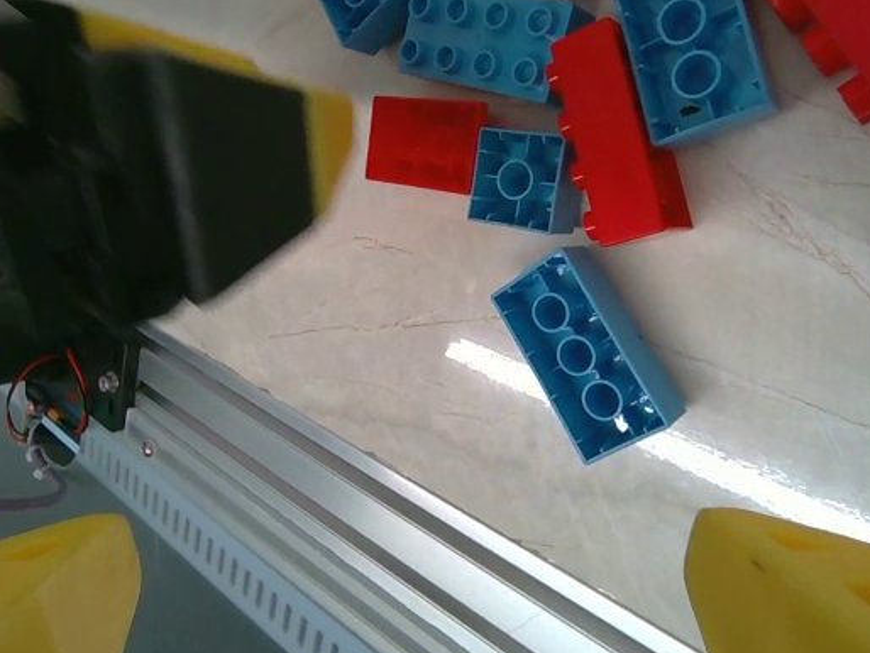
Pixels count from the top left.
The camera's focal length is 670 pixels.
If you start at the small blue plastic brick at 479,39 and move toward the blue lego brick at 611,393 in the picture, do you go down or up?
down
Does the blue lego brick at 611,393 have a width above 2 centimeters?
Yes.
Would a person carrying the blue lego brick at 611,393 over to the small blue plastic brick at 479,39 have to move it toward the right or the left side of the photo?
left
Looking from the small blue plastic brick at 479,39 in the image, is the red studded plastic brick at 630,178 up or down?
down
